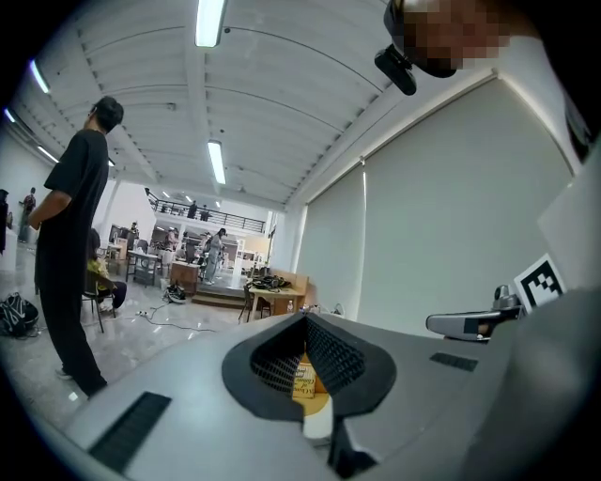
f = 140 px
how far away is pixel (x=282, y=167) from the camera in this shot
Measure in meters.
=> about 2.43 m
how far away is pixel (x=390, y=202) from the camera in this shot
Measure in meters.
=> about 1.19 m
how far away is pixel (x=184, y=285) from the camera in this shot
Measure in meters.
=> about 2.70 m
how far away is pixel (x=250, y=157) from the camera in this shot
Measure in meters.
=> about 2.19 m
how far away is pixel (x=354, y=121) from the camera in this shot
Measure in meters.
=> about 1.35 m
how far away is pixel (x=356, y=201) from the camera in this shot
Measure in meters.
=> about 1.64 m
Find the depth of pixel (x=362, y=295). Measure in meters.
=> about 1.30 m
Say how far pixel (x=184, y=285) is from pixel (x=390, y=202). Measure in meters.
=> about 4.14 m
